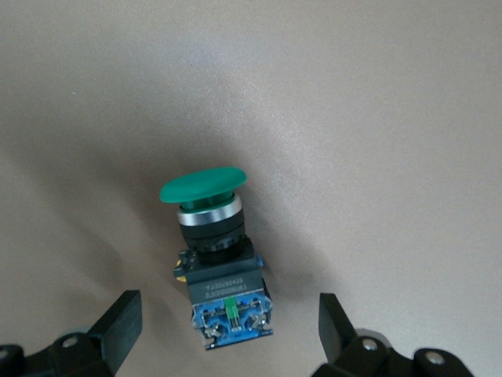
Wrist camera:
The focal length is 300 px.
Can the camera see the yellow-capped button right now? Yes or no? no
How far is the button at <209, 236> displaced sideways from the gripper fingers? In m, please. Don't guess: give NOT_FOUND if it isn't shown. 0.008 to the left
